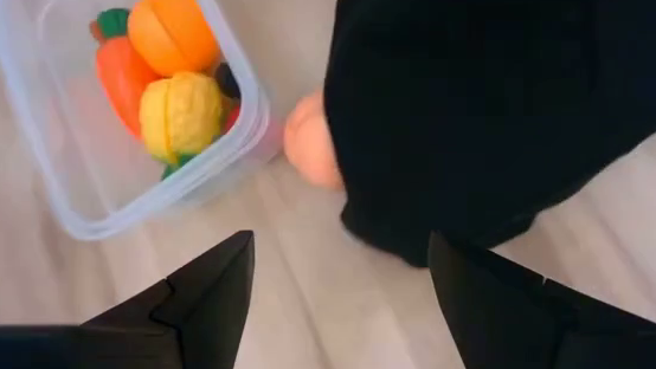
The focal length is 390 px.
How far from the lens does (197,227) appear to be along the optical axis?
0.261 metres

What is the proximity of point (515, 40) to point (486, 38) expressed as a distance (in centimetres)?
1.5

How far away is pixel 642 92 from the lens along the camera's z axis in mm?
182

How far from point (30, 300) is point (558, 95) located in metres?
0.390

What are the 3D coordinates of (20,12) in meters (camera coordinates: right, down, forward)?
(-0.187, -0.105, 0.221)

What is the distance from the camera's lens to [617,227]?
19.9 cm

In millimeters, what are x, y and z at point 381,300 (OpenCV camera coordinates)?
(31, 68, 224)

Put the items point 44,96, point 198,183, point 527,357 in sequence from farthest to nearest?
point 44,96
point 198,183
point 527,357

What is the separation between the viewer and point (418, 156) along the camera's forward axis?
0.195m

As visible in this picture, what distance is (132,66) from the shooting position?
0.238 metres

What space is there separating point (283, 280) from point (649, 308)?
0.191m

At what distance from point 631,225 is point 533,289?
170 mm

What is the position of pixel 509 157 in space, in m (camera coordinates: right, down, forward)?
(0.090, -0.013, 0.192)

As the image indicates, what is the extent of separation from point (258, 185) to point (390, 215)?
0.097 meters

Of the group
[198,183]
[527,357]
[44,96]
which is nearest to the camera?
[527,357]

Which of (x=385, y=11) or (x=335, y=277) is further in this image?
(x=335, y=277)

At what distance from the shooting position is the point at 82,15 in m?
0.256

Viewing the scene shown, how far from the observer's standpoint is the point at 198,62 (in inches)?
9.17

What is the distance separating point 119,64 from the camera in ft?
0.780

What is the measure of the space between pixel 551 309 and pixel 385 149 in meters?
0.133

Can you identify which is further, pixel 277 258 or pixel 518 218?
pixel 277 258

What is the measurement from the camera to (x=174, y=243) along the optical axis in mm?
264

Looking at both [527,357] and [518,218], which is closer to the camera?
[527,357]
